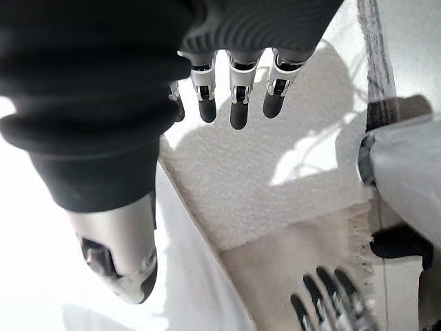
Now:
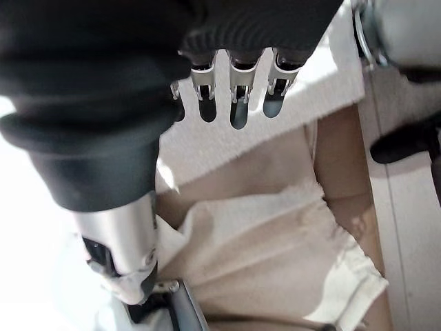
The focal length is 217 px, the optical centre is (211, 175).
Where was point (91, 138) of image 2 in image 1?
on the gripper
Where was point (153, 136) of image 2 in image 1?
on the gripper
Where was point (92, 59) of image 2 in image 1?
on the gripper
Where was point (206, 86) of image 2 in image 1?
on the gripper
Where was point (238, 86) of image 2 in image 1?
on the gripper
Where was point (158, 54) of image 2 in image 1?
on the gripper
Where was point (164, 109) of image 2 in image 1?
on the gripper
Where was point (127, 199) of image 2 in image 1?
on the gripper
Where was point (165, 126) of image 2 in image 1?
on the gripper
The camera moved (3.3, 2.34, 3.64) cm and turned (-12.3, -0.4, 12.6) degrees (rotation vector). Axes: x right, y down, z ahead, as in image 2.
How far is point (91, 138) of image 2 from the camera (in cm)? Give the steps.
Match in image 1: it moves with the camera, so can't triangulate
Estimated depth ≈ 9.6 cm
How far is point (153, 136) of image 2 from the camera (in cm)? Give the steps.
Match in image 1: it moves with the camera, so can't triangulate
Estimated depth ≈ 11.1 cm
